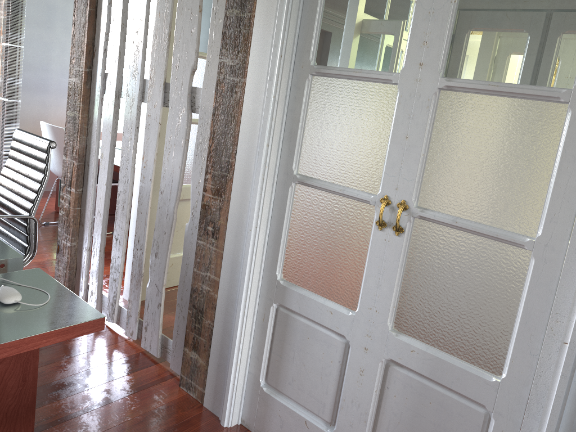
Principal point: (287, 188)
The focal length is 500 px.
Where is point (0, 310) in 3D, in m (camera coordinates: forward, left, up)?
(1.34, 0.78, -0.33)

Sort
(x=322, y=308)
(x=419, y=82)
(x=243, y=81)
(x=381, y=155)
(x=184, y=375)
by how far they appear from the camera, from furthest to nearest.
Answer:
(x=184, y=375) > (x=243, y=81) > (x=322, y=308) > (x=381, y=155) > (x=419, y=82)

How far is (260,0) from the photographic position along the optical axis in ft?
6.33

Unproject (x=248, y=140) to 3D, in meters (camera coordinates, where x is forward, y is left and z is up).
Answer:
(2.00, 0.16, 0.19)

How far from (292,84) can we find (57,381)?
1.70m

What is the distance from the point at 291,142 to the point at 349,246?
0.45m

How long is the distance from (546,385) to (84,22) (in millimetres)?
2744

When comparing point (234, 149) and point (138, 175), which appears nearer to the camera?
point (234, 149)

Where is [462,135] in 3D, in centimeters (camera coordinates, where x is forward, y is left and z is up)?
(151, -53, 16)

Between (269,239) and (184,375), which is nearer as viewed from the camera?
(269,239)

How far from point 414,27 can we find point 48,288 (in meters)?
1.40

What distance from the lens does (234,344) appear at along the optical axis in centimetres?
206

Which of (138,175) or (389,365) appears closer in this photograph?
(389,365)

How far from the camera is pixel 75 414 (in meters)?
2.07

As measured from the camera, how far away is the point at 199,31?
2.25 metres

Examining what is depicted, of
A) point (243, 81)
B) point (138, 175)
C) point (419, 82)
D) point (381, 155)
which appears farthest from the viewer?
point (138, 175)

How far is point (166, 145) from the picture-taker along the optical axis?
2.42m

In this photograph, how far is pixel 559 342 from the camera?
1.34 meters

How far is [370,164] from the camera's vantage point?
1.72 meters

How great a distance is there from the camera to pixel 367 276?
1.72 meters

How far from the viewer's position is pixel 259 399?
2.08 meters

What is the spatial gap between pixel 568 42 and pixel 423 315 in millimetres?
904

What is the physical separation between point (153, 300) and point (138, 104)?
1002mm
